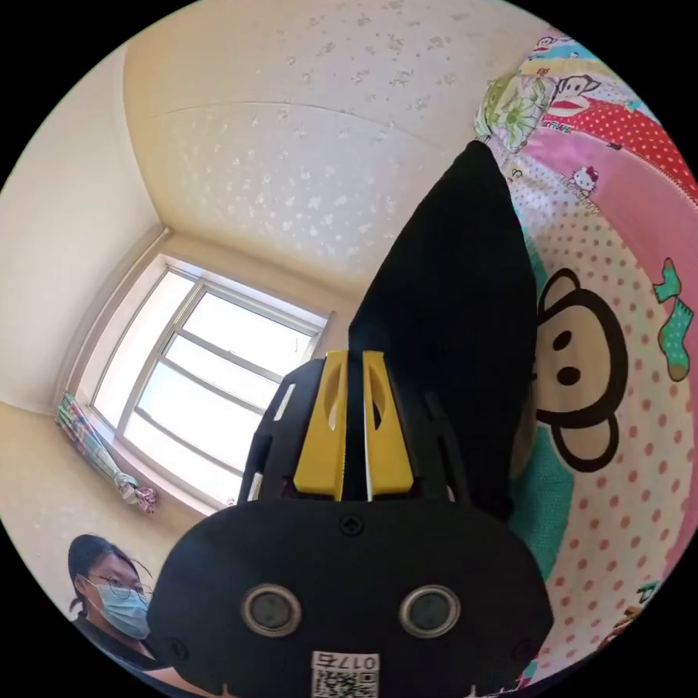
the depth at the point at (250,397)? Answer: It's about 67.6 in away.
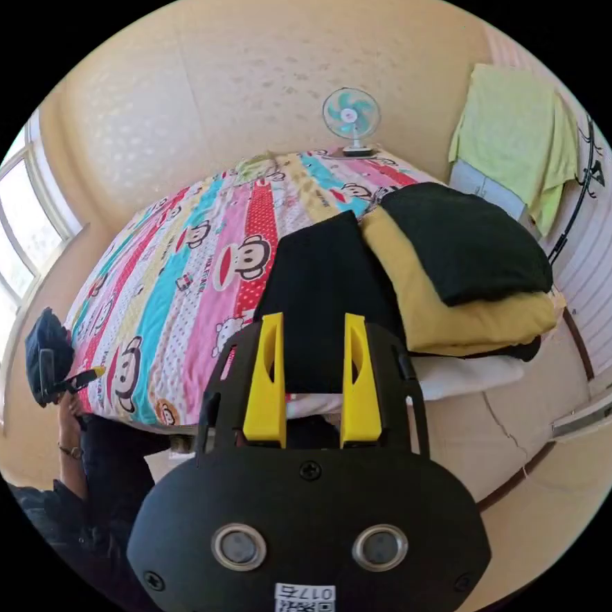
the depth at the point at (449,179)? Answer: It's about 53.4 in away.
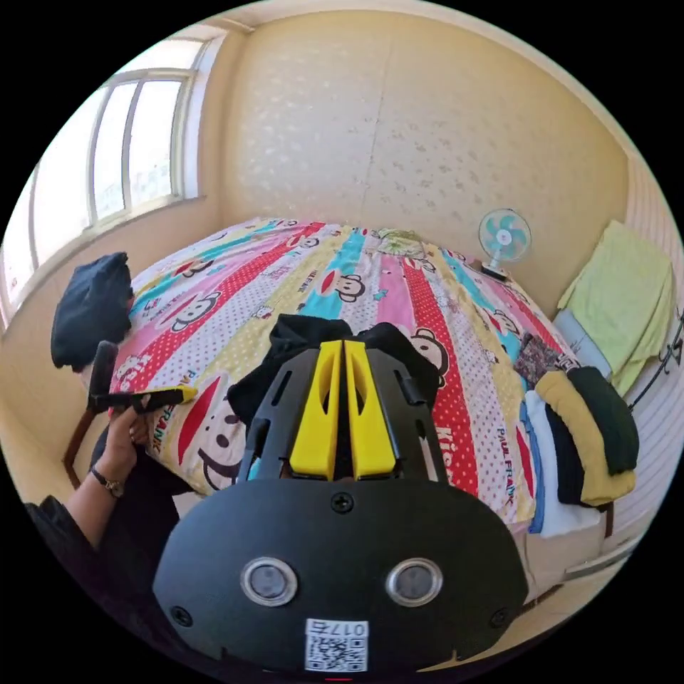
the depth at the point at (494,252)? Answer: It's about 42.0 in away.
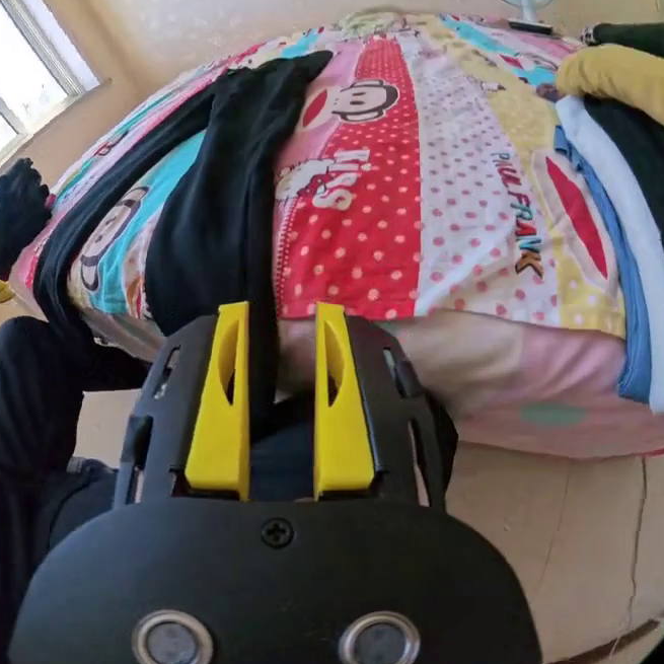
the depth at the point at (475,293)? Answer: It's about 7.5 in away.
